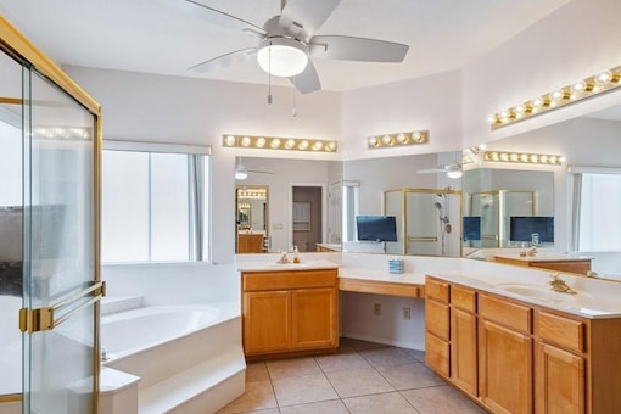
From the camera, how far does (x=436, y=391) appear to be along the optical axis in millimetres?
2845

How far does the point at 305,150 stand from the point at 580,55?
2595 millimetres

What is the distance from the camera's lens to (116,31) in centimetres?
302

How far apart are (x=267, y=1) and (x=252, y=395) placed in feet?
9.56

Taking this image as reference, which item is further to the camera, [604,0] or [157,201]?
[157,201]

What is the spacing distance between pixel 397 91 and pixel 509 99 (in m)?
1.23

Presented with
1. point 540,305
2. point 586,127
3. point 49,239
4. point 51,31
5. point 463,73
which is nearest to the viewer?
point 49,239

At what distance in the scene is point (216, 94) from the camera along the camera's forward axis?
402 cm

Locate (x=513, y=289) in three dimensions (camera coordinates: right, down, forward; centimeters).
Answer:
(138, 56, 240)

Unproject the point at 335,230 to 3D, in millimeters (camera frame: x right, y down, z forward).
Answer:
(293, 278, 4173)

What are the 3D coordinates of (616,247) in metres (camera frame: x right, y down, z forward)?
(1.92, 0.26, 2.21)

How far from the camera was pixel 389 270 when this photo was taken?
3.87m

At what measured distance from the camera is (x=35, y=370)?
54.4 inches

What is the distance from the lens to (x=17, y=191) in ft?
5.00

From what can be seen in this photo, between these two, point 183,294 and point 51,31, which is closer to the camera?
point 51,31

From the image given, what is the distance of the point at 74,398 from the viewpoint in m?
1.70

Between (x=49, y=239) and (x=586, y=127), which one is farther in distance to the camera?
(x=586, y=127)

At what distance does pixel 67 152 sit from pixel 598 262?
307cm

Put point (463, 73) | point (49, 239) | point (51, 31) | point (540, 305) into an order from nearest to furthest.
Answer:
point (49, 239)
point (540, 305)
point (51, 31)
point (463, 73)

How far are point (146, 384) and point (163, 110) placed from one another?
2.64 m

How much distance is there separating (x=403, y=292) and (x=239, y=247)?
1.82 meters

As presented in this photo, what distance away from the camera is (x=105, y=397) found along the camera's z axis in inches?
75.4

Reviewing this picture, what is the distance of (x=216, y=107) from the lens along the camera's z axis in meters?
4.01
